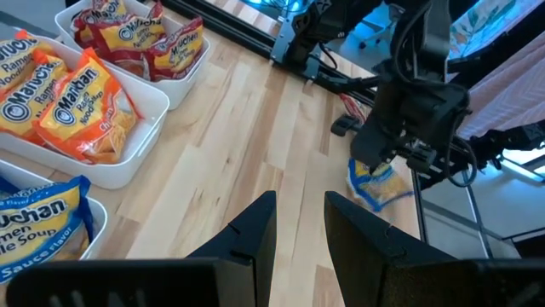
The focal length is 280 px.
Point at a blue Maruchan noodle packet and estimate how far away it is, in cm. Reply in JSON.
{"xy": [379, 188], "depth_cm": 53.7}
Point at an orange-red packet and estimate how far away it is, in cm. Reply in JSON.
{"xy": [83, 124], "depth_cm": 32.2}
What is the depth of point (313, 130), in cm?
61.1
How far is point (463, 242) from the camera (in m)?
1.770
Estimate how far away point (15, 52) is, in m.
0.317
